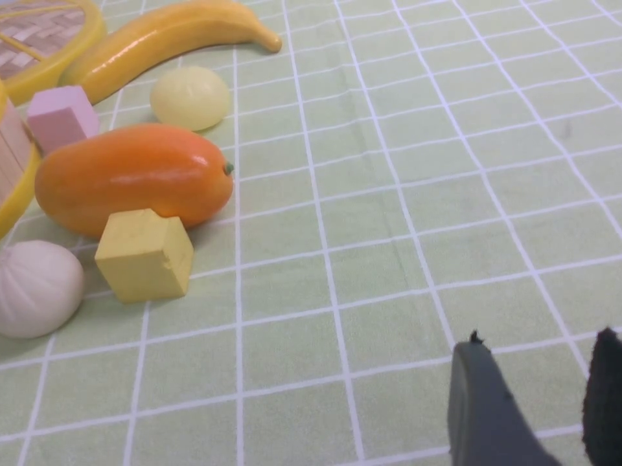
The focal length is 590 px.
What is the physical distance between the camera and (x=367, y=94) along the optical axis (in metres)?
0.43

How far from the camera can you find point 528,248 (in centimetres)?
30.3

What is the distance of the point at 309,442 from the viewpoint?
247 millimetres

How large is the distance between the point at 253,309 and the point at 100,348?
8.1 cm

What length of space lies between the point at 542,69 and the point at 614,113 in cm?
6.6

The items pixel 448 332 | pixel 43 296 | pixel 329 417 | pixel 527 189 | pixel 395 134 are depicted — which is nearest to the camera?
pixel 329 417

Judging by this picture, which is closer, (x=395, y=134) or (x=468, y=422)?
(x=468, y=422)

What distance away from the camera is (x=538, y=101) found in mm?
387

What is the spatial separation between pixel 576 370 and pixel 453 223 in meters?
0.10

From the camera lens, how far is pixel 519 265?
0.30 m

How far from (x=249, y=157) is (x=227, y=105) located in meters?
0.07

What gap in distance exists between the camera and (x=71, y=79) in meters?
0.47

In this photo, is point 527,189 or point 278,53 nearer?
point 527,189

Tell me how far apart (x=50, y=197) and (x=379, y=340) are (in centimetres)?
20.8

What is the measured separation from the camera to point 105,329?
0.31m

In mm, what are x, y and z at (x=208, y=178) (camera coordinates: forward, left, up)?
(332, 58, 31)

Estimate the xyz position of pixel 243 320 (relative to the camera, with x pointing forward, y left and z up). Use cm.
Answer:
(29.9, 3.4, -4.5)

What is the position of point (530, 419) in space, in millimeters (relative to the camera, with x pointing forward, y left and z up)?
(239, -89, -76)

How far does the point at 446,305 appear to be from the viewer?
28.5 cm

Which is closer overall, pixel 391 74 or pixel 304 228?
pixel 304 228

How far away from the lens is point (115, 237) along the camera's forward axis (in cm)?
31.0

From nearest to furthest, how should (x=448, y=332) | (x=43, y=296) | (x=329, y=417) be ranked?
(x=329, y=417), (x=448, y=332), (x=43, y=296)

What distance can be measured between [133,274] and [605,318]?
23.0cm
